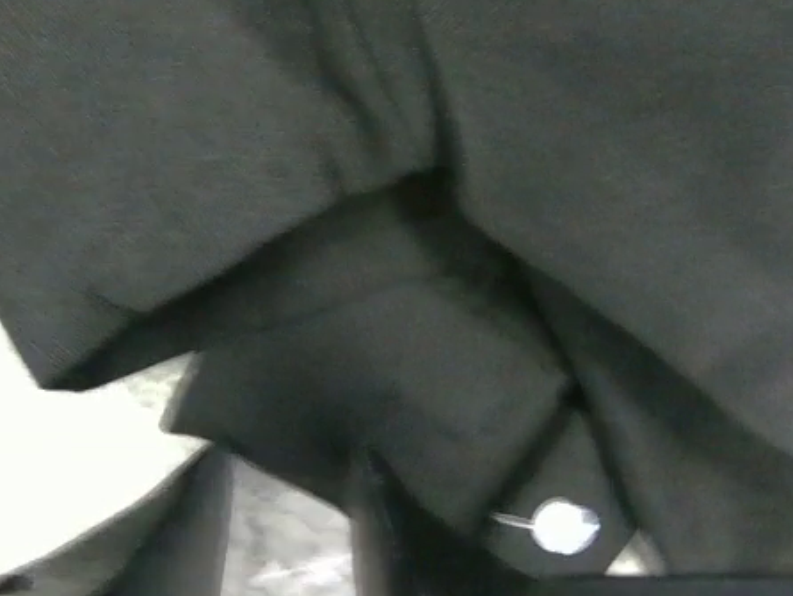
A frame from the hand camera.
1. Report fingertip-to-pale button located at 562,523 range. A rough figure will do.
About 3 inches from the pale button located at 562,523.
